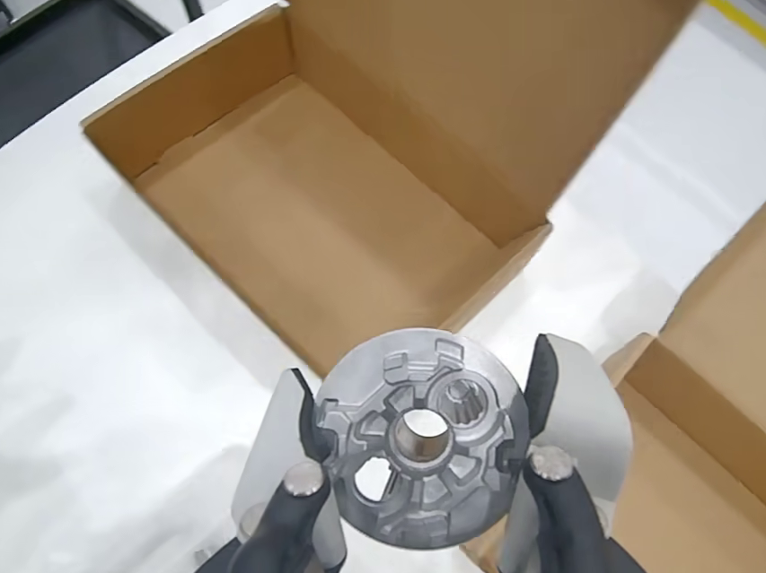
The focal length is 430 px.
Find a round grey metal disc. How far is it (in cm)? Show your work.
Location: (421, 438)
Endpoints: (405, 329), (447, 546)
Apparent size = √((447 - 405)² + (546 - 329)²) = 221 px
Physical size ≈ 5.5 cm
Depth = focal length × physical size / apparent size = 430 × 5.5 / 221 = 10.7 cm
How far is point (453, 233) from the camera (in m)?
0.40
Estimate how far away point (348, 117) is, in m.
0.42
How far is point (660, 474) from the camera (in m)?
0.35
